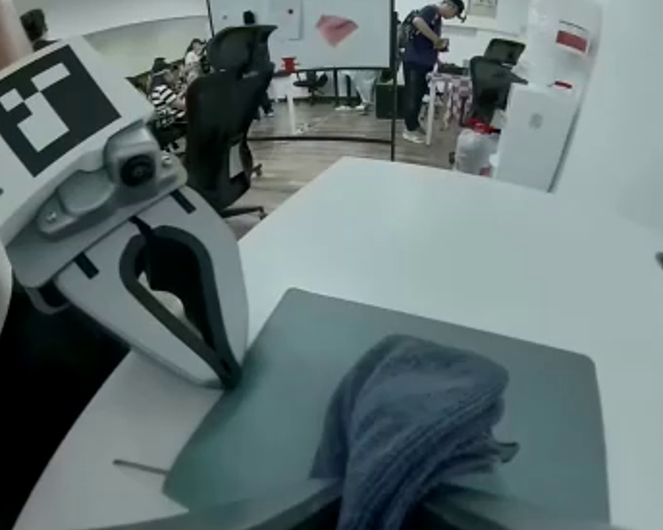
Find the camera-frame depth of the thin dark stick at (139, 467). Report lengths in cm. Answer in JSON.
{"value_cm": 13.0}
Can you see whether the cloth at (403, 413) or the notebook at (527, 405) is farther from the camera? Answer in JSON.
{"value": "notebook"}
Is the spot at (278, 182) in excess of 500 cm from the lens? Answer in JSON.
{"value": false}
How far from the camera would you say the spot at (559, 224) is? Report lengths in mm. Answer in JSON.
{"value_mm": 283}
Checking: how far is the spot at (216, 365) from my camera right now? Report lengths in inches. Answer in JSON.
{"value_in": 5.6}
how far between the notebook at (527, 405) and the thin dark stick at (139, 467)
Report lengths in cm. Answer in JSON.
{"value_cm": 22.6}
